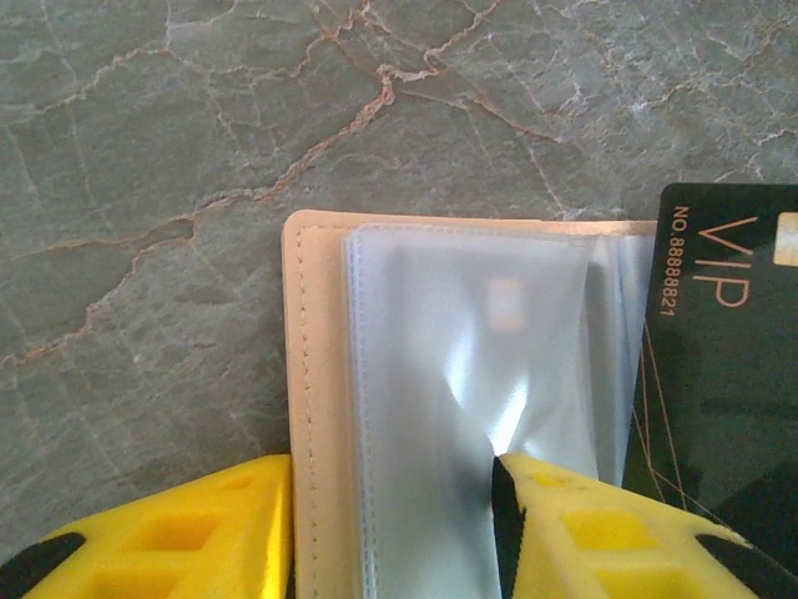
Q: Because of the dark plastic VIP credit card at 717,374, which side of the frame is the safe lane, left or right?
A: left
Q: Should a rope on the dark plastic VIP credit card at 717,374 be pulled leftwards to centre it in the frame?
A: yes
